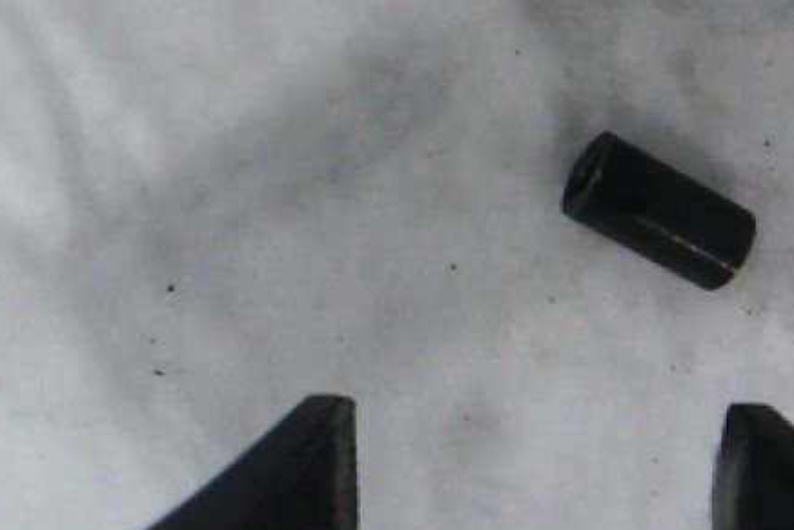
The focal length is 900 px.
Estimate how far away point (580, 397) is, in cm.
18.4
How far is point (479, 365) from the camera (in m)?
0.18
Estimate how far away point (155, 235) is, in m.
0.17
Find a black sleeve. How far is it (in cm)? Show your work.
Position in the image: (656, 212)
Edges: (574, 167), (745, 257)
Apparent span = sqrt((745 - 574)^2 + (257 - 167)^2) = 193 px
Physical span ≈ 3.5 cm
Depth = focal length * physical span / apparent span = 900 * 3.5 / 193 = 16.3 cm
